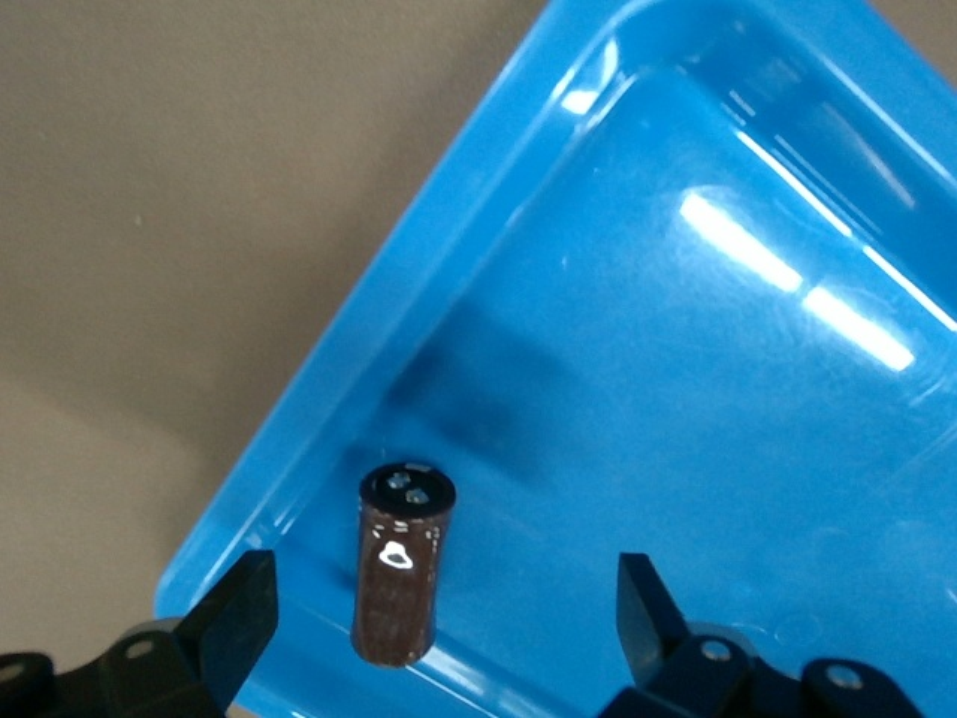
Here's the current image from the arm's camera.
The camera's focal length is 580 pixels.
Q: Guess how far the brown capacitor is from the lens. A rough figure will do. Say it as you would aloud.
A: Seven inches.
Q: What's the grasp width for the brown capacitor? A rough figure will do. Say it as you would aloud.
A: One inch.
